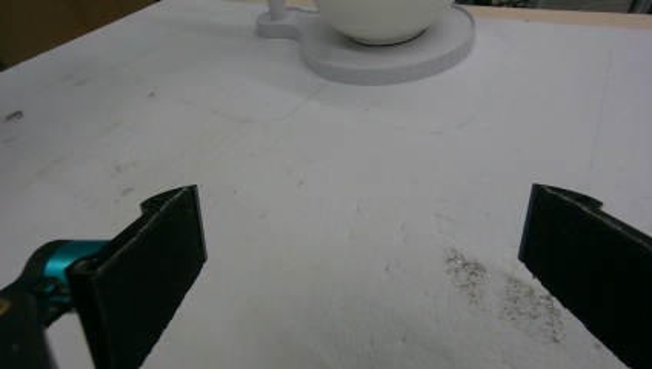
**Question:** Which one is closer to the lens, the point at (176, 49) or the point at (305, 282), in this image?
**Answer:** The point at (305, 282)

**Question:** Work out how much farther the point at (342, 299) lies from the camera than the point at (469, 340) does. I need it in centimeters.
**Answer:** 2 centimeters

**Question:** How far is the point at (372, 277) from me, looking through this camera (centimeters)?
**Answer:** 16 centimeters

**Question:** Compute the norm of the vector from the point at (323, 263) to the point at (176, 49). I need it in centimeters.
**Answer:** 37 centimeters

**Question:** please estimate depth for the point at (323, 263)
I need it in centimeters.
**Answer:** 17 centimeters

